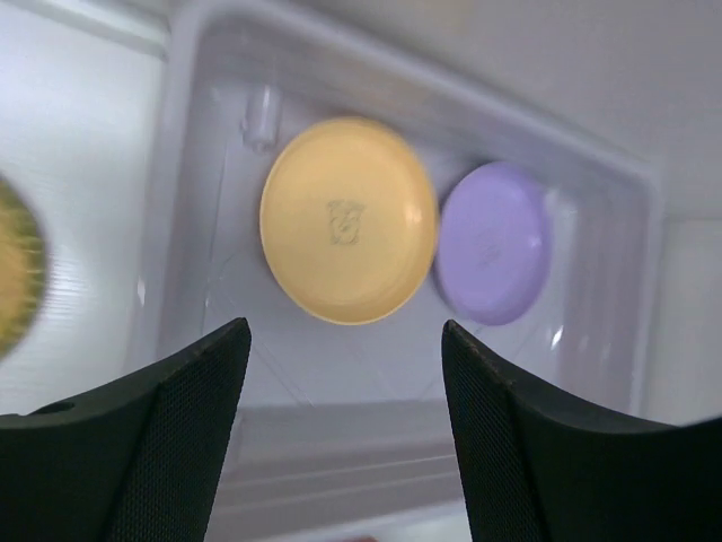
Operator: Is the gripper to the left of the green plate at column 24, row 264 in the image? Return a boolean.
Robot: false
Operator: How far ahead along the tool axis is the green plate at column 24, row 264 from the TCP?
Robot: about 5.1 inches
